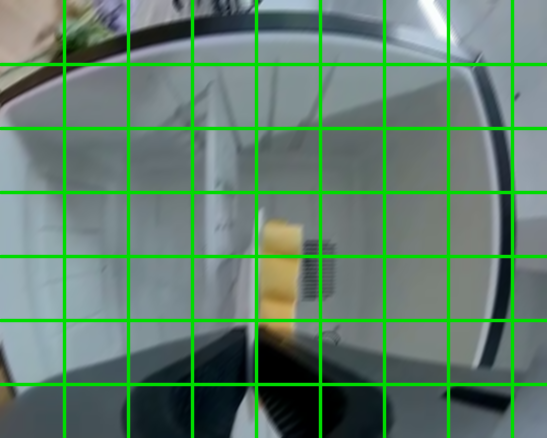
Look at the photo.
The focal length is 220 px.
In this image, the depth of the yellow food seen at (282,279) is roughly 11.1 cm.
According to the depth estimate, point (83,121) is 15.3 cm from the camera.
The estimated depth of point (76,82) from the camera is 10.6 cm.
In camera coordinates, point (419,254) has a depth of 19.3 cm.
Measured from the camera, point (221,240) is 16.0 cm away.
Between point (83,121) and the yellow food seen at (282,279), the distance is 22.9 cm.
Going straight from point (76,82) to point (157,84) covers 6.4 cm.
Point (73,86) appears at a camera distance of 10.8 cm.
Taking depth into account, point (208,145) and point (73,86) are 12.0 cm apart.
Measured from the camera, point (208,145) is 14.2 cm away.
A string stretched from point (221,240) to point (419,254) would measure 18.6 cm.
